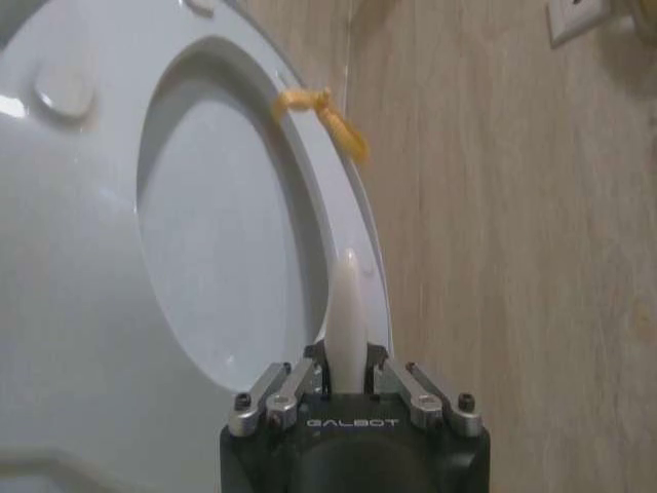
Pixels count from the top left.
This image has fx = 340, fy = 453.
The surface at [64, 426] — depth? 20 centimeters.
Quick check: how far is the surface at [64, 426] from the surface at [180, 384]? 6 centimeters.
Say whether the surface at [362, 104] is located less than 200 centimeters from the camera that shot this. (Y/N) Y.
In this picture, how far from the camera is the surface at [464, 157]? 66 centimeters.
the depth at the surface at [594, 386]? 43 centimeters.
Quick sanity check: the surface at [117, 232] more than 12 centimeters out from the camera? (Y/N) Y.
